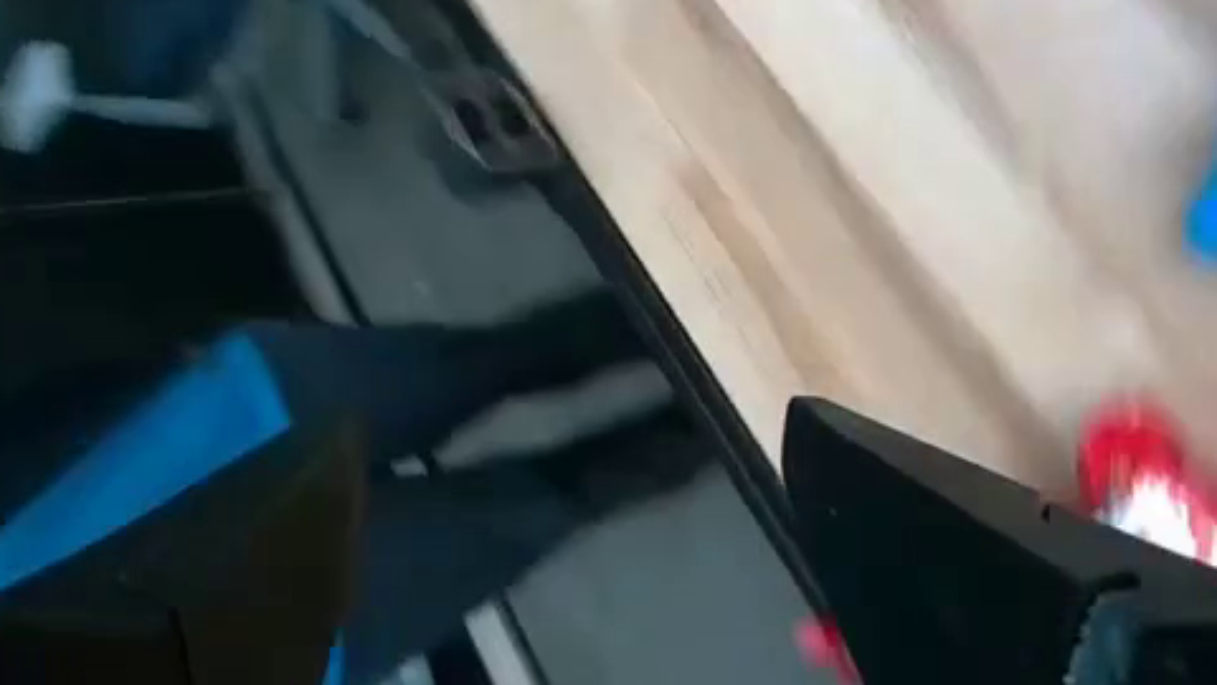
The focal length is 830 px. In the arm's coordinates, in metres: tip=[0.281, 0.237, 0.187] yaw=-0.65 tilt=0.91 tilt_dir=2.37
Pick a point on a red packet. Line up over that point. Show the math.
Red packet: pixel (1167, 501)
Spot straight below the gripper: (1102, 247)
Offset right in the picture ≈ 0.027 m
Offset up in the picture ≈ -0.066 m
Picture right, in the arm's axes = (cos(yaw), sin(yaw)) = (cos(-0.65), sin(-0.65)) = (0.796, -0.605)
Picture up, in the arm's axes = (-sin(yaw), cos(yaw)) = (0.605, 0.796)
Move = offset right × picture right + offset up × picture up = 0.027 × (0.796, -0.605) + (-0.066) × (0.605, 0.796) = (-0.018, -0.069) m
Target = tip + move = (0.281, 0.237) + (-0.018, -0.069) = (0.263, 0.168) m
Length of the move = √((-0.018)² + (-0.069)²) = 0.071 m
Lined up before the move (within 0.02 m)? 0.071 ≥ 0.02, so no
